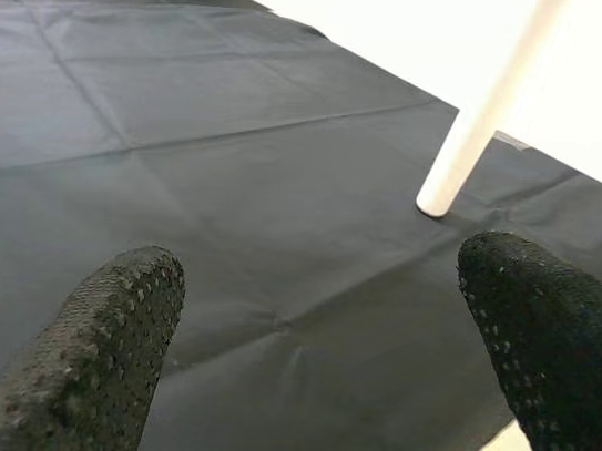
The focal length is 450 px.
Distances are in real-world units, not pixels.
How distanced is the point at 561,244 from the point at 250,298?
0.269 metres

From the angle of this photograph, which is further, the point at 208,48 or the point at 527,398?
the point at 208,48

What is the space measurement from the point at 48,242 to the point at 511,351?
23.5 cm

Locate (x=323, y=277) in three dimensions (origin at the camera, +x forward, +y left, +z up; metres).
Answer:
(0.265, -0.013, -0.030)

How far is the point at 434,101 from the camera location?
60.8 cm

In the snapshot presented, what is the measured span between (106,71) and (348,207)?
290 mm

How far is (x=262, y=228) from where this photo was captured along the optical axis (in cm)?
29.1

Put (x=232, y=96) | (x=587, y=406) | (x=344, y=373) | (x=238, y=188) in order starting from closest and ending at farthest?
1. (x=587, y=406)
2. (x=344, y=373)
3. (x=238, y=188)
4. (x=232, y=96)

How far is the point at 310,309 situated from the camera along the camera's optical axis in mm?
241

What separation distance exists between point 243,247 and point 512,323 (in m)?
0.204

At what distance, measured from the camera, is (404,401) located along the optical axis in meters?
0.207

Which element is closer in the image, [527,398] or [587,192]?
[527,398]

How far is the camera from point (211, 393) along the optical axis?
0.616 ft

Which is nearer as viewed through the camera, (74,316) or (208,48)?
(74,316)

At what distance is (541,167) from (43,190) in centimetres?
47.6

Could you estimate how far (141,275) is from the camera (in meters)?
0.079

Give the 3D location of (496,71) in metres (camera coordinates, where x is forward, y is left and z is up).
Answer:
(0.275, -0.118, 0.093)

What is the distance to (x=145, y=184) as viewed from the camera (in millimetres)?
305

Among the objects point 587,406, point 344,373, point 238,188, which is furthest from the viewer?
point 238,188

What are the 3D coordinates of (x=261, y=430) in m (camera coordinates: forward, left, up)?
(0.181, 0.016, -0.081)

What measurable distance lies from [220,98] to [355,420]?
1.152 feet

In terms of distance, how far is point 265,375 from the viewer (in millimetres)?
202

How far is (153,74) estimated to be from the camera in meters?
0.464
